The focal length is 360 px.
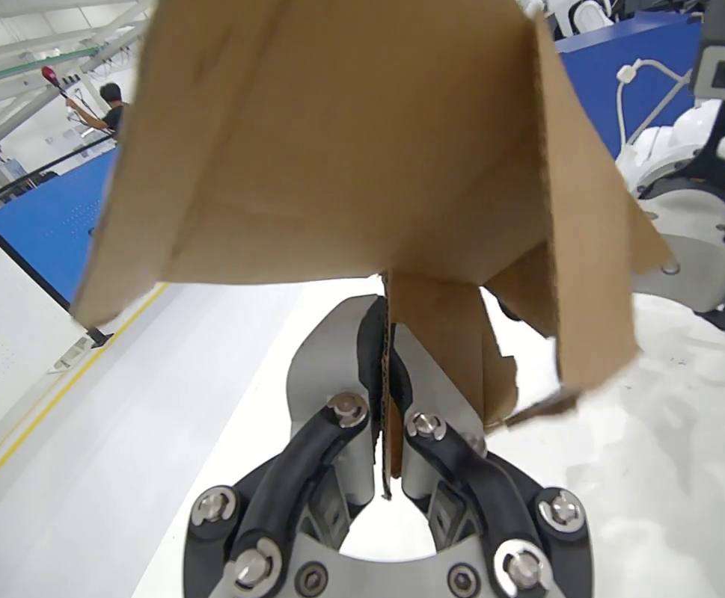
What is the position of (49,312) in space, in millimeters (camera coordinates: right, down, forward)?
(-1981, 79, 2298)

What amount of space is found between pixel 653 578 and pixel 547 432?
0.402 feet

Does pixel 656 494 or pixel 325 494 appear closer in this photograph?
pixel 325 494

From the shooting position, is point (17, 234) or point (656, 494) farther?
point (17, 234)

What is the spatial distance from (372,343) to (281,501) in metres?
0.056

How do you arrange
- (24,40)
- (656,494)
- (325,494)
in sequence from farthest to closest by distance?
(24,40), (656,494), (325,494)

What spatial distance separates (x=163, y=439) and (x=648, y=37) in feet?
6.739

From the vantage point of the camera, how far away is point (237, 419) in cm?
45.3

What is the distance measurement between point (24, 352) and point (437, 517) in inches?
113.64

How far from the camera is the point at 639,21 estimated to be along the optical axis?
0.932 m

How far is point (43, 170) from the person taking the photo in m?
2.507

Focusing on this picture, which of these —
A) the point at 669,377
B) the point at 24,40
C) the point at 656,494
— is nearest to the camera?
the point at 656,494

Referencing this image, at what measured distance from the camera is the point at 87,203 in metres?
2.677

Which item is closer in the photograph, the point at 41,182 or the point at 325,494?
the point at 325,494

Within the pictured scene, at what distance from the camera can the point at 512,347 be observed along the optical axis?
38.0 centimetres

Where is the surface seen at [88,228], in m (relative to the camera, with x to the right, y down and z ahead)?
(-1.955, -0.505, 2.649)

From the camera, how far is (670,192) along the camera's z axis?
0.636 feet

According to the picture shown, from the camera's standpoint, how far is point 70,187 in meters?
2.593

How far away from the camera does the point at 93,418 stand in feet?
5.969

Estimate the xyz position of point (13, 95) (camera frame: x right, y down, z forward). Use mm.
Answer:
(-4638, -2723, 4843)

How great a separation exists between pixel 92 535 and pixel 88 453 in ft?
1.633

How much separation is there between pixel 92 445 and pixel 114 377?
0.527 m

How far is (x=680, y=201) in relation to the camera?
0.187m
